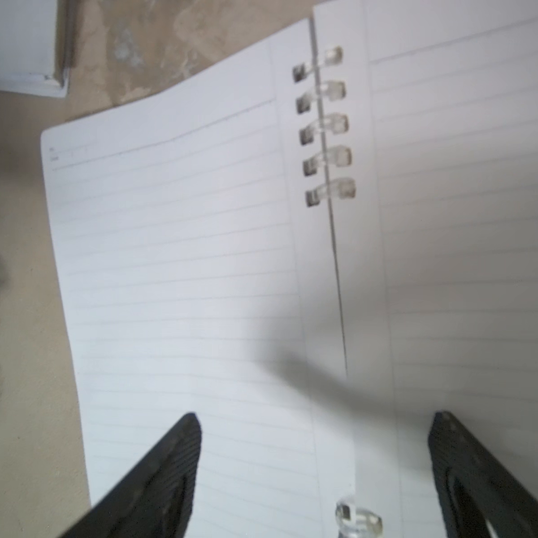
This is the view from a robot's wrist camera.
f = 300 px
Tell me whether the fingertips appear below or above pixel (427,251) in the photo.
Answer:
below
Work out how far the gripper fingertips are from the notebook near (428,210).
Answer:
77 mm
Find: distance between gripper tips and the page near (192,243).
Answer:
89 mm
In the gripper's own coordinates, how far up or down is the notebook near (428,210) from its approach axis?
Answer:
60 mm up
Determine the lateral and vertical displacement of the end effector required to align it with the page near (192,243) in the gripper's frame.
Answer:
54 mm left; 37 mm up
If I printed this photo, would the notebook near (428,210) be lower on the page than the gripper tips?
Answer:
no
